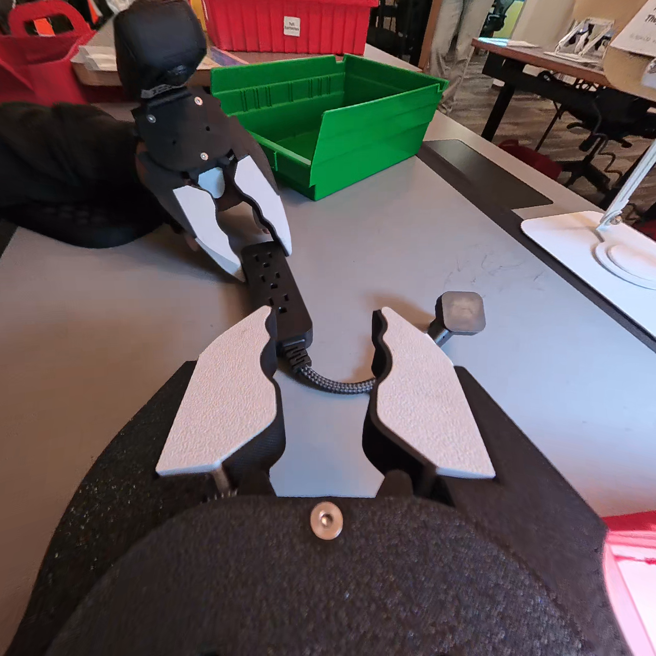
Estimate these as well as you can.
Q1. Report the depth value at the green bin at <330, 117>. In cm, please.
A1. Approx. 29.4 cm.

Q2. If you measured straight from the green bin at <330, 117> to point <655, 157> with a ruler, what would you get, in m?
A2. Approx. 0.349 m.

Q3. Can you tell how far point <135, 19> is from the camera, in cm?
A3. Approx. 14.1 cm.

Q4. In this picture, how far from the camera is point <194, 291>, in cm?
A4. Approx. 25.9 cm.

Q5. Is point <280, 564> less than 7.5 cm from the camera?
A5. Yes.

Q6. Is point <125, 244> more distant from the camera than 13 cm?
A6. Yes.

